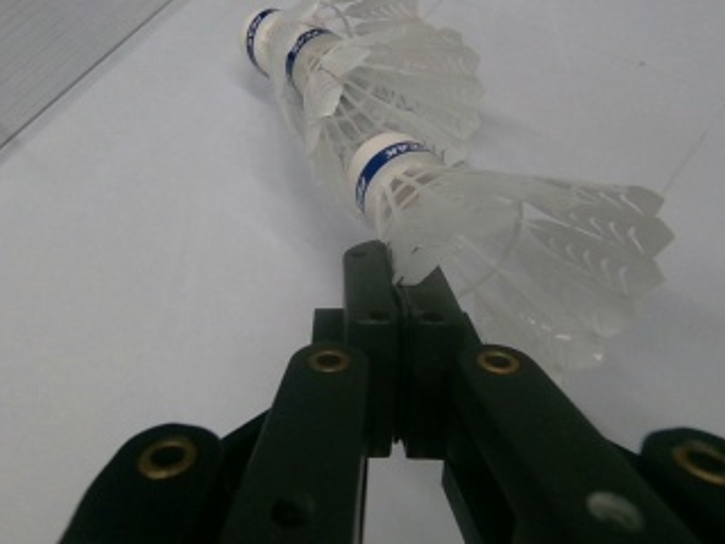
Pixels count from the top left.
Input: Point 139,28: how much farther than point 662,132?
Output: approximately 75 mm
Input: Point 288,338: how much farther than point 402,384?
Output: approximately 83 mm
Input: Point 574,55: how much farther than point 105,461?
Output: approximately 36 mm
Input: distance from camera to point 658,180?
Output: approximately 167 mm
Input: Can you measure point 574,55 to point 658,180?
Output: approximately 63 mm
